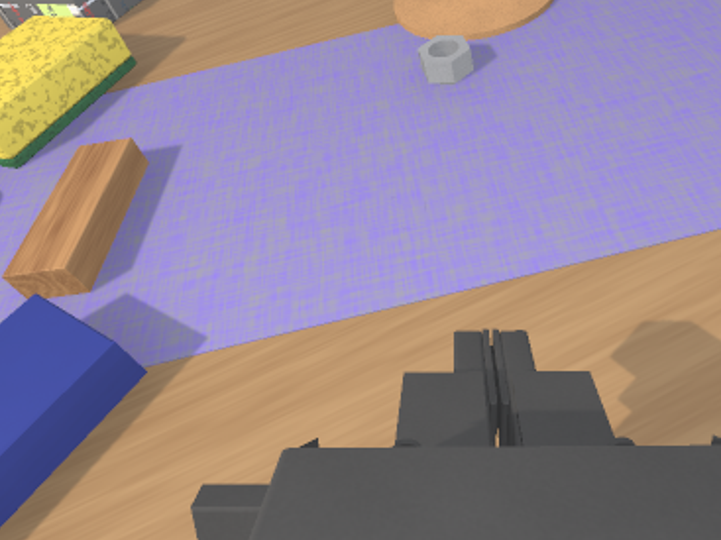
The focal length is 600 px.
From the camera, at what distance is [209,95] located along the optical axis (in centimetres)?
36.6

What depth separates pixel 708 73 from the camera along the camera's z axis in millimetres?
264

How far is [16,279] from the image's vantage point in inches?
10.90

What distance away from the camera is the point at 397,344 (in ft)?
0.722

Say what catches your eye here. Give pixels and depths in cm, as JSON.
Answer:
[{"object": "nut", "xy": [450, 65], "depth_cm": 30.2}, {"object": "sponge", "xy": [20, 91], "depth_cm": 35.4}, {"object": "block", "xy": [79, 220], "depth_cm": 28.7}]

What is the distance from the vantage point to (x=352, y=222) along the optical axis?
26.5 cm

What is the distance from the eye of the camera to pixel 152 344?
0.829 feet

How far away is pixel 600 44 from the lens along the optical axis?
30.0cm

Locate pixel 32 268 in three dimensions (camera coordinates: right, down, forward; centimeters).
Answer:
(-13.3, -0.2, 27.4)

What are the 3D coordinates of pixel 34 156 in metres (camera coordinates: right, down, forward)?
(-0.180, -0.065, 0.369)

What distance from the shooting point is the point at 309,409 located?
21.4cm
